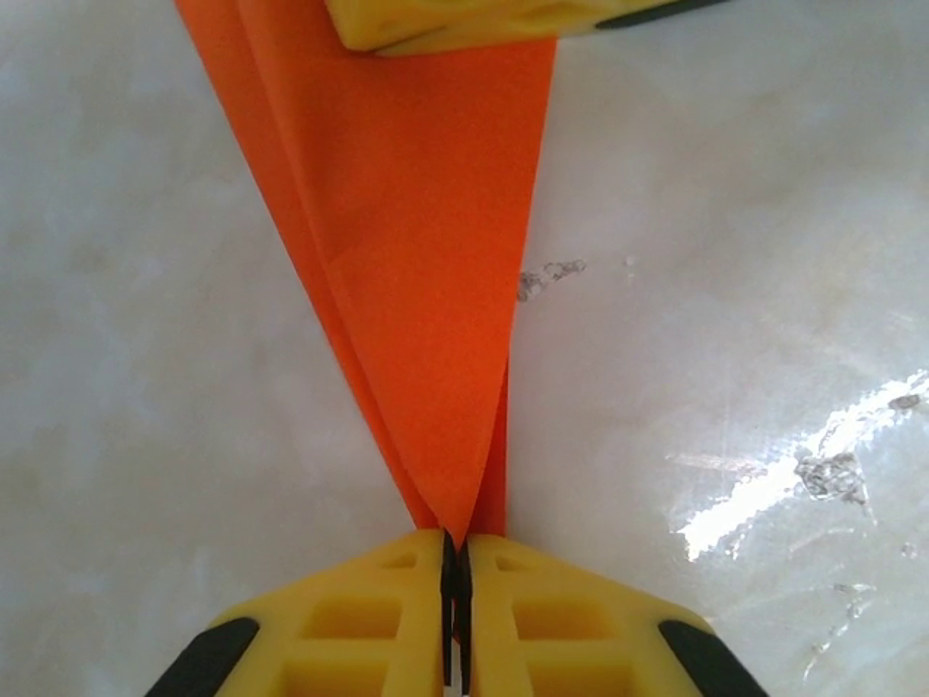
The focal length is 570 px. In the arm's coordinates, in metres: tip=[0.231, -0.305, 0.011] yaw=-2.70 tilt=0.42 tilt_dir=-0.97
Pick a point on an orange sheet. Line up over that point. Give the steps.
Orange sheet: at (392, 166)
Where the gripper would land: (460, 558)
Gap right in the image ≈ -0.011 m
Gap up in the image ≈ 0.064 m
Image right, in the arm's axes = (cos(yaw), sin(yaw)) = (cos(-2.70), sin(-2.70)) = (-0.904, -0.427)
Image up, in the arm's axes = (-sin(yaw), cos(yaw)) = (0.427, -0.904)
Move = gap right × image right + gap up × image up = -0.011 × (-0.904, -0.427) + 0.064 × (0.427, -0.904) = (0.037, -0.053) m
Goal = tip + move = (0.231, -0.305) + (0.037, -0.053) = (0.268, -0.358) m
Distance to move = √(0.037² + (-0.053)²) = 0.065 m
Already lined up (within 0.02 m)? 0.065 ≥ 0.02, so no
